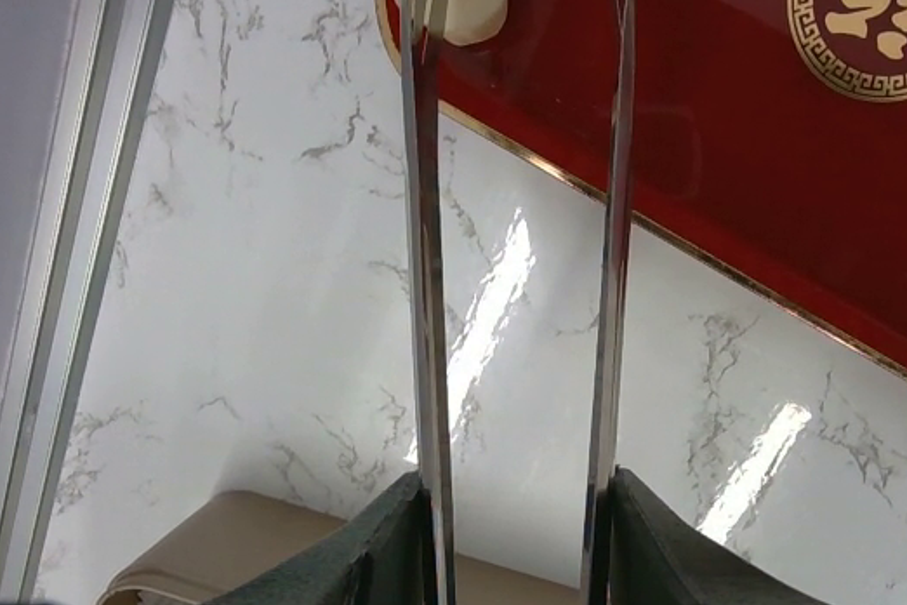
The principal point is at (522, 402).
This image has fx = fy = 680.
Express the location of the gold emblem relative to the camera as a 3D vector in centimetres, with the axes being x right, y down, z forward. [9.4, -9.4, 17.6]
